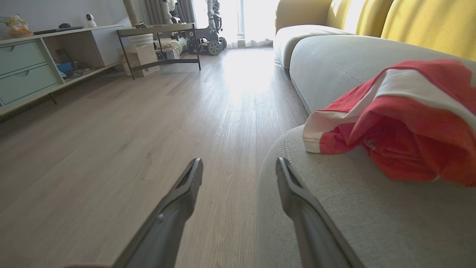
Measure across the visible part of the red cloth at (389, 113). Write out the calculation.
Real size ≈ 10.5 cm
Opposite edges: (389, 67), (389, 177)
Apparent size = 177 - 67 = 110 px
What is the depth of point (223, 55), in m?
2.83
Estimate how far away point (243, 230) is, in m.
0.52
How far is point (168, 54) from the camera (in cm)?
248.8
